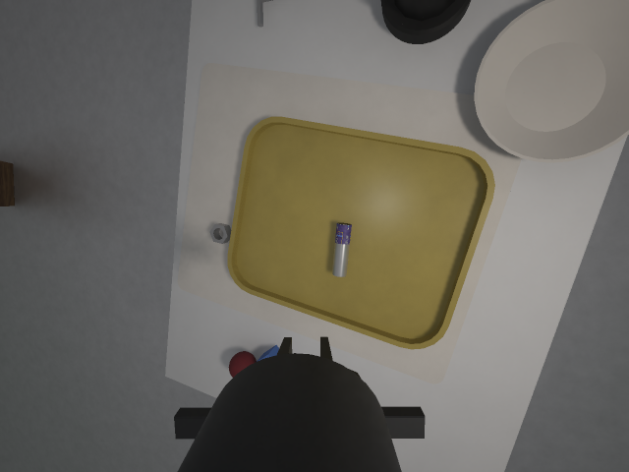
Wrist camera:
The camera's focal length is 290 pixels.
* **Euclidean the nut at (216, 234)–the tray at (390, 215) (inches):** 9.6
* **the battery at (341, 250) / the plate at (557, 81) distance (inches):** 10.6
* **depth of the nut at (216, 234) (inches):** 16.2
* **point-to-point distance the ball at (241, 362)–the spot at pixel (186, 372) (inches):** 5.7
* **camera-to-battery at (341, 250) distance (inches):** 13.6
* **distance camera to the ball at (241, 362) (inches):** 15.8
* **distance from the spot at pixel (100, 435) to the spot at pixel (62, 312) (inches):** 35.0
